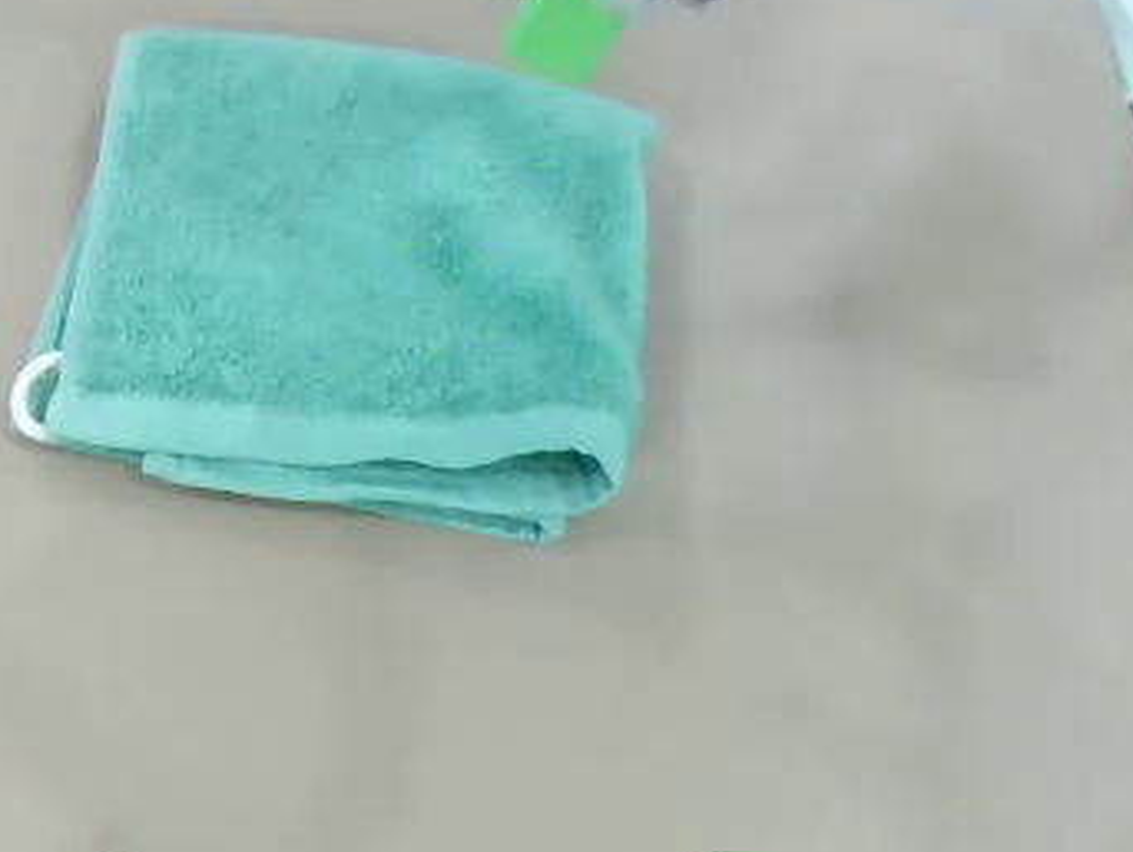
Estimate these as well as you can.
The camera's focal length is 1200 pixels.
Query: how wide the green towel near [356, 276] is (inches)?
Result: Around 7.7 in
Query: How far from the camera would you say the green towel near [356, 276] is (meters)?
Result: Around 0.396 m
